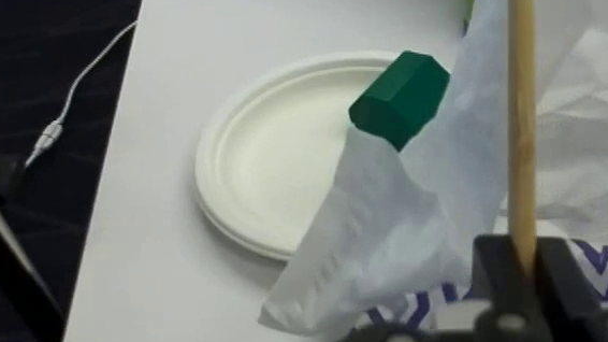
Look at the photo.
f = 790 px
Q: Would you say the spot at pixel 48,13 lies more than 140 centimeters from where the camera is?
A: yep
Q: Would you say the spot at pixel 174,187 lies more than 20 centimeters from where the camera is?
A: yep
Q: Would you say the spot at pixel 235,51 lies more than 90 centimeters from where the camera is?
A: nope
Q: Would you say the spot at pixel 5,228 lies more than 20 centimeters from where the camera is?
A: yep
